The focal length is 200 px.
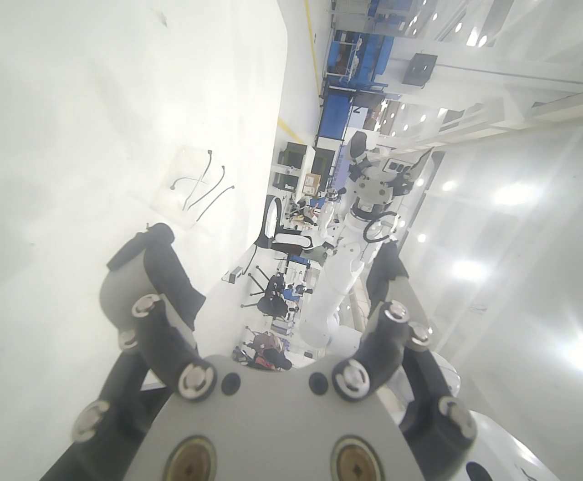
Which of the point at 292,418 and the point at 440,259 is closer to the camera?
the point at 292,418

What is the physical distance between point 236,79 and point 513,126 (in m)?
5.465

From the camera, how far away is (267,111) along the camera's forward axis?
52.8 cm

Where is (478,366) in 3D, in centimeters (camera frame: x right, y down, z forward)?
(325.6, 209.9, 333.2)

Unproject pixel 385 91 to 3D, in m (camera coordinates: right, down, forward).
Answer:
(2.136, -3.009, 4.147)

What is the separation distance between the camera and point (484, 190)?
387.0cm

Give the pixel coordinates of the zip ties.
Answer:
[212, 189]

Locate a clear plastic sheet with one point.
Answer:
(169, 200)

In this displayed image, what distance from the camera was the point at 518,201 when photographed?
10.990ft

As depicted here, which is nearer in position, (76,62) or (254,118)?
(76,62)

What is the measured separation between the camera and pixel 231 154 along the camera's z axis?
39.7 centimetres

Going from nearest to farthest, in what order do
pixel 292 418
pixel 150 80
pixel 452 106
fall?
pixel 292 418 → pixel 150 80 → pixel 452 106

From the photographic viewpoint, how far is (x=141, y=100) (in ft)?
0.649

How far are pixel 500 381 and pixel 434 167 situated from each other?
4.387 meters

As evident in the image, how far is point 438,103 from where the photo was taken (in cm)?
402.4

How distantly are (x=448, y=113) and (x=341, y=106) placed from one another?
228.9 cm

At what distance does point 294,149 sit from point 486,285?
400.1 centimetres

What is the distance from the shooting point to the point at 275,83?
525mm

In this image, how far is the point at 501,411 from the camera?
2947 millimetres
